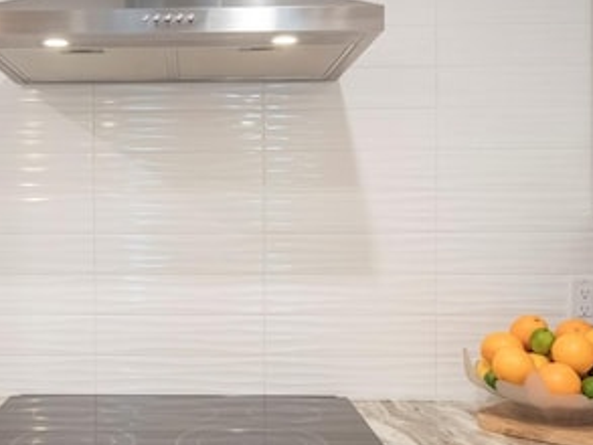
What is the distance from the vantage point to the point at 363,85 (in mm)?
2021

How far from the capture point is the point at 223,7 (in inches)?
58.4

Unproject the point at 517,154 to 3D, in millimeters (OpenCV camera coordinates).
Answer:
(509, -154, 2048)

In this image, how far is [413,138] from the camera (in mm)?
2028

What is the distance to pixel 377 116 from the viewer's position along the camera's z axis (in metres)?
2.02

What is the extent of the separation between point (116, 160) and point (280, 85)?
0.43 metres

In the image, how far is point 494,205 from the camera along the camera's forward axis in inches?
80.3

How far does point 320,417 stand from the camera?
175 centimetres

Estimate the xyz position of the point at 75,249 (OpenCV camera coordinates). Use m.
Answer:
(-0.53, 0.06, 1.94)

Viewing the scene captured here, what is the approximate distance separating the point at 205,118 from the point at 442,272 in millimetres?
668

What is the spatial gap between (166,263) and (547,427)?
2.96 ft

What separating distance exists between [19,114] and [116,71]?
0.29m

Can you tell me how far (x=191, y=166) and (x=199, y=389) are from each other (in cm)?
53

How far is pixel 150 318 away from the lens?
1953 millimetres

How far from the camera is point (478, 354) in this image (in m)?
2.03

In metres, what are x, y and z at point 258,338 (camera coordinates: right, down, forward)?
(-0.09, 0.28, 1.97)

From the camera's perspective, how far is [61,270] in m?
1.94

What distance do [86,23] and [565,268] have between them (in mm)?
1247
